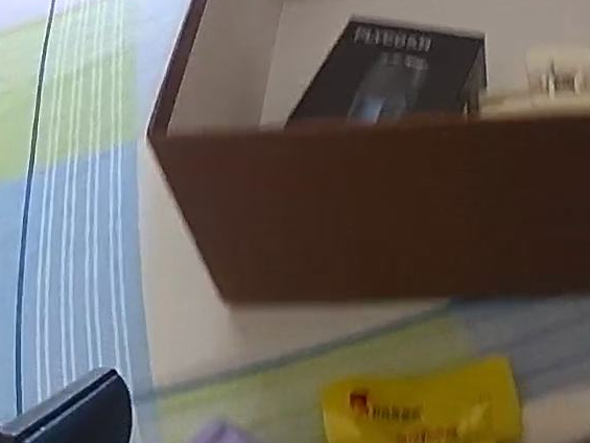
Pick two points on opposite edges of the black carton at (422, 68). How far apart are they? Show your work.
Real span ≈ 8.7 cm
Edges: (314, 73), (486, 66)
Span in pixels = √((486 - 314)² + (73 - 66)²) = 172 px
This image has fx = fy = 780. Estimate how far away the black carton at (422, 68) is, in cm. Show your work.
Depth = focal length × real span / span in pixels = 780 × 8.7 / 172 = 39.5 cm
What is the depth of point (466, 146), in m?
0.269
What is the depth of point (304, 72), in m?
0.465
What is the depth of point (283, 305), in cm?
35.9
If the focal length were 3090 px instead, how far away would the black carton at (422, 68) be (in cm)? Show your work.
Depth = focal length × real span / span in pixels = 3090 × 8.7 / 172 = 156.3 cm
